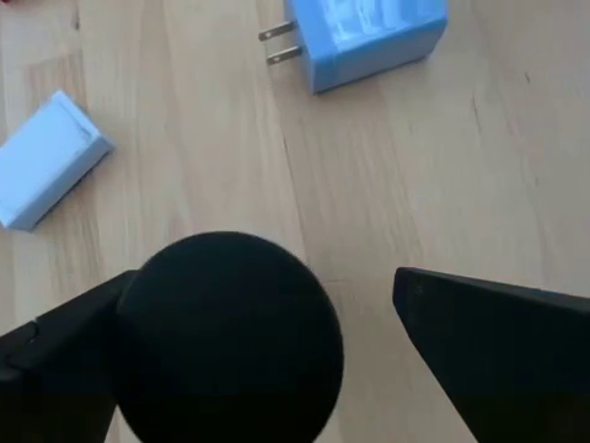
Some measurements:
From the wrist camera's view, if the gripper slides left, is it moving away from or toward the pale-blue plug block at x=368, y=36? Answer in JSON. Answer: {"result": "away from"}
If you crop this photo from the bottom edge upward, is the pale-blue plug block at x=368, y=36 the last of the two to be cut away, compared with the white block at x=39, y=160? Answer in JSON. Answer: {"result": "yes"}
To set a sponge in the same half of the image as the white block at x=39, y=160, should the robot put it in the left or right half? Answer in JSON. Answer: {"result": "left"}
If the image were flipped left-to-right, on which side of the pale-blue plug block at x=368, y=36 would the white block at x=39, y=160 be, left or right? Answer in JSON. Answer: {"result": "right"}
